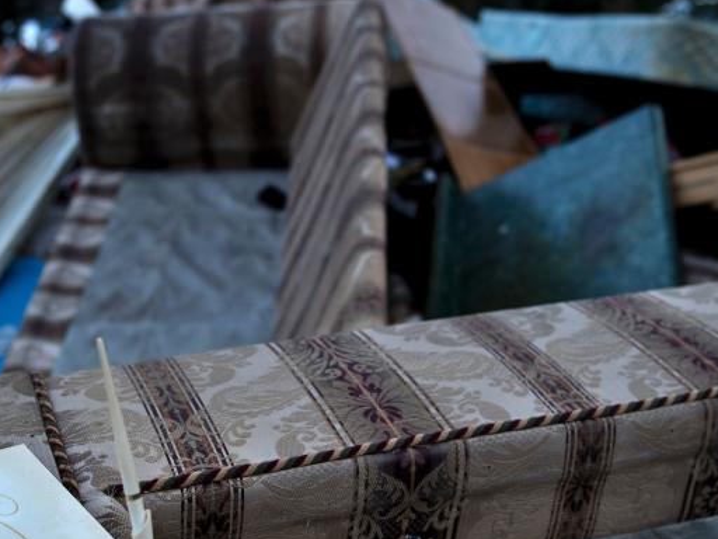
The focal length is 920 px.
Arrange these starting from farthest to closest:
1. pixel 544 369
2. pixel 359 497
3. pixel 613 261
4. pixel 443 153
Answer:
pixel 443 153 > pixel 613 261 > pixel 544 369 > pixel 359 497

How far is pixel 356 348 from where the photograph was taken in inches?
50.5

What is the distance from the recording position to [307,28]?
385cm

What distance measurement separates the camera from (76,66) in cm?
387

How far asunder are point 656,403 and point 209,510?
1.88ft

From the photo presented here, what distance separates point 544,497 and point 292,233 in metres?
2.20

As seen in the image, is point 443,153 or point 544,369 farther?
point 443,153

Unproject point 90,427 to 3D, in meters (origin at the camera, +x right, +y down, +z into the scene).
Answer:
(-0.33, 0.19, 1.08)

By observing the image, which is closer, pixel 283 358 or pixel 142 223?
pixel 283 358

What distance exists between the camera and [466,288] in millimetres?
2760

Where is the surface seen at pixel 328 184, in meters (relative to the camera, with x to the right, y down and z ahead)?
(-0.09, -0.26, 2.78)

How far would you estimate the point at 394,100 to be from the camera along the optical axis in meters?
3.87

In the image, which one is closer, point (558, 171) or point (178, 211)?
point (558, 171)

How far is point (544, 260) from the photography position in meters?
2.70

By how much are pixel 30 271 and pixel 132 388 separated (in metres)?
2.78

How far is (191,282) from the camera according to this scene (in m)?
3.38

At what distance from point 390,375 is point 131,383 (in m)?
0.34

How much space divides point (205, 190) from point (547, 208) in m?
1.64

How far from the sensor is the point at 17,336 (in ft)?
10.4

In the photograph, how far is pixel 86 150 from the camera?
158 inches

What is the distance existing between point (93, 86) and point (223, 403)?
3079 mm

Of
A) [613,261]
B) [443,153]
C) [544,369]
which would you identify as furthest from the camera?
[443,153]

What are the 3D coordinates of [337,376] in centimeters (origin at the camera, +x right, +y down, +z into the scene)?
(-3, 14, 120)
